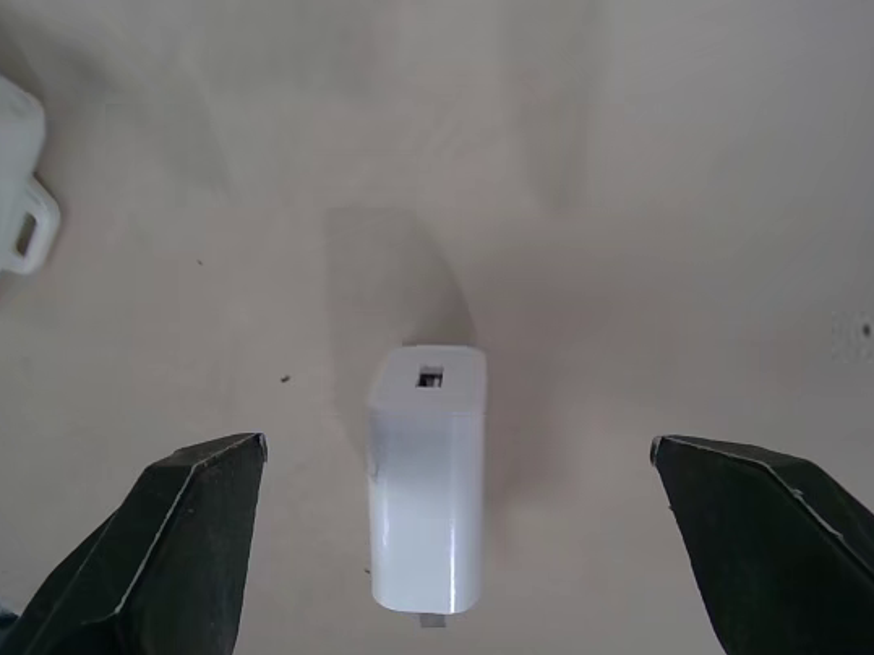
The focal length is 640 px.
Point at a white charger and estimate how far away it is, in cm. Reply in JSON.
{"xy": [425, 404], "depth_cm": 11.9}
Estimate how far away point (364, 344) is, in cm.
15.4
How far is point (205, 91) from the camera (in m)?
0.133
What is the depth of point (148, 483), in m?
0.076
